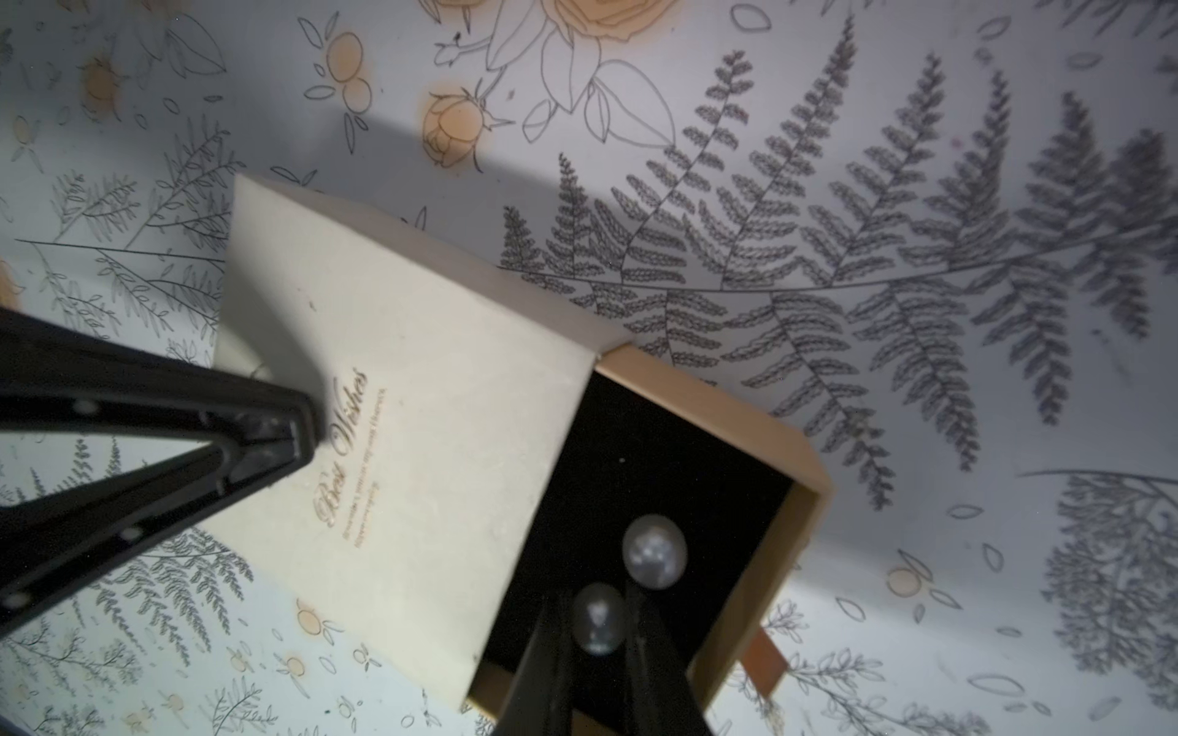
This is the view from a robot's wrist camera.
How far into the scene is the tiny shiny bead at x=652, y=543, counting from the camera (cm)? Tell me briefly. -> Looks like 8.4cm.
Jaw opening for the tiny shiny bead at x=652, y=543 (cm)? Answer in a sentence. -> It's about 1.3cm across.
